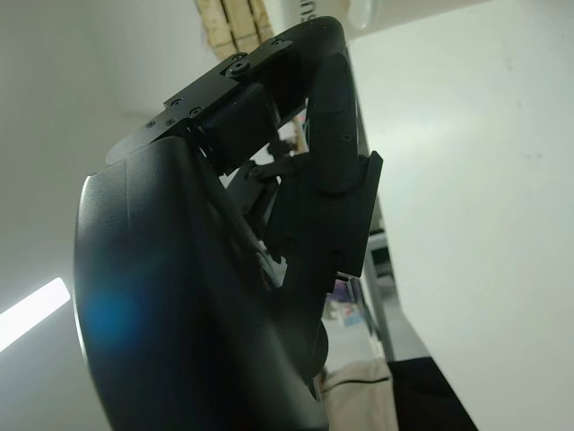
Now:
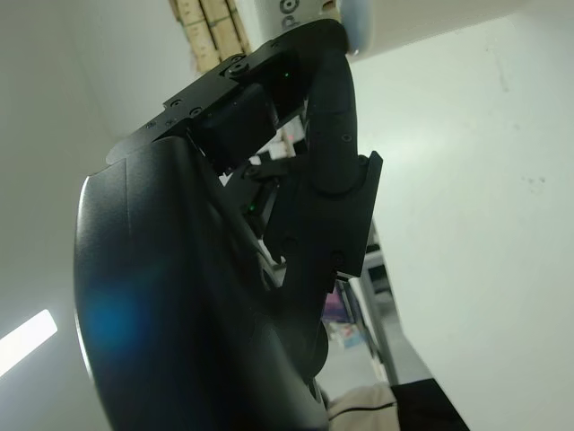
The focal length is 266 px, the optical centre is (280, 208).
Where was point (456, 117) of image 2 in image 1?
[462, 96]
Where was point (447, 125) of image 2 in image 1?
[453, 104]
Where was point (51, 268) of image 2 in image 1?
[62, 239]
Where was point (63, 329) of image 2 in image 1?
[74, 297]
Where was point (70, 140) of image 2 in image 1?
[80, 114]
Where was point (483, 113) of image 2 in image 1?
[488, 93]
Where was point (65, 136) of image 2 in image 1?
[75, 110]
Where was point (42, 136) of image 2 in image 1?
[53, 110]
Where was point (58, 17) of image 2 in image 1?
out of view
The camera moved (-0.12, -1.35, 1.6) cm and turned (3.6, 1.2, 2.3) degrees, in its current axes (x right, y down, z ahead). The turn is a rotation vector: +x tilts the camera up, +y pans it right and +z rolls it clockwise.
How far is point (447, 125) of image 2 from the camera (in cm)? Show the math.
In image 1: (453, 104)
Lens distortion: small
With the camera's turn undone = (453, 104) rotated by (-3.6, -1.2, -2.3) degrees = (438, 118)
Shift in x = 438 - 447 = -9 px, too small to triangulate
Depth ~ 30.1 cm
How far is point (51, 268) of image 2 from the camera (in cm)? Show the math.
In image 1: (62, 239)
Lens distortion: small
With the camera's turn undone = (62, 239) rotated by (-3.6, -1.2, -2.3) degrees = (52, 266)
Shift in y = 266 - 268 = -2 px, too small to triangulate
Depth ~ 197.9 cm
